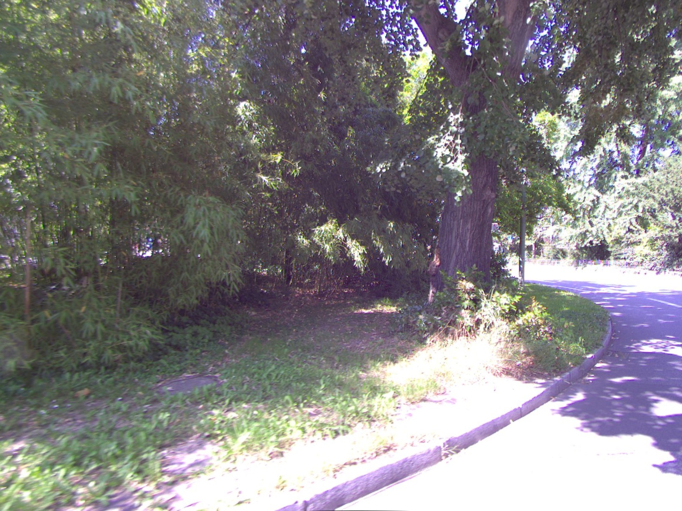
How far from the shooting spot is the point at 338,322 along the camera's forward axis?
7.04 m

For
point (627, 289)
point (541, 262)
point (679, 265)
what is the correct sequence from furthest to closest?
point (541, 262) > point (679, 265) > point (627, 289)

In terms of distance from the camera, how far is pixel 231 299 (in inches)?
309

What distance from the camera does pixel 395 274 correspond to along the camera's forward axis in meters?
11.8

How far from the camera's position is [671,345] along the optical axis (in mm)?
7119

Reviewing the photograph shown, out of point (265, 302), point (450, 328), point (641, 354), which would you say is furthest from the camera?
point (265, 302)

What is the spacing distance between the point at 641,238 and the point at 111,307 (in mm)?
37895

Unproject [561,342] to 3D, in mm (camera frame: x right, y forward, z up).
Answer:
(3173, 5909, -1203)

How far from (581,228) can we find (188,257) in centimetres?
4014

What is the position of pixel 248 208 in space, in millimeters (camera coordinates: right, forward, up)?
(-1860, 8579, 925)

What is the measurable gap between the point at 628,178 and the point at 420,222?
29020 mm

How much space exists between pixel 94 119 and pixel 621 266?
39204mm

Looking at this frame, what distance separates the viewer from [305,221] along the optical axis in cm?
953

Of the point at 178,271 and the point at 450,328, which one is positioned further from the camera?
the point at 450,328

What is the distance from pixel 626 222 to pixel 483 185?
34.4 m

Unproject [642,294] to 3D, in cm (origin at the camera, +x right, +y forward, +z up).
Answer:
(1151, 1557, -144)

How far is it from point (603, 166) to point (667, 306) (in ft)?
91.4

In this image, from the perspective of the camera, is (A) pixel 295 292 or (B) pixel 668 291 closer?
(A) pixel 295 292

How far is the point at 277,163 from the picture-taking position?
28.1 feet

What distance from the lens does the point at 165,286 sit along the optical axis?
5881 millimetres

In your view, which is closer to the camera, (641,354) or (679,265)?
(641,354)

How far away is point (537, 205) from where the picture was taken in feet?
57.6

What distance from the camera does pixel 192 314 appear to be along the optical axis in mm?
6573
